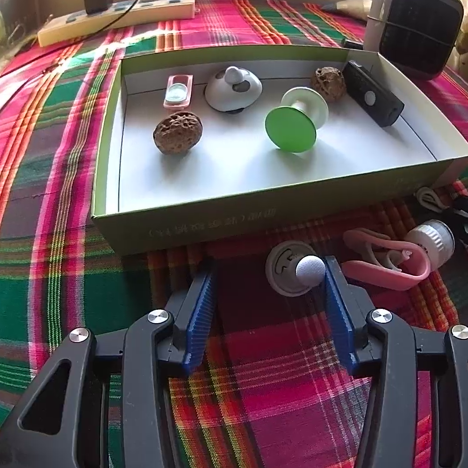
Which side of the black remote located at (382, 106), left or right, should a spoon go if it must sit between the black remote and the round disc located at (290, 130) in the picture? Left
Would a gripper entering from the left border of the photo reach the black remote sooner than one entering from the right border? No
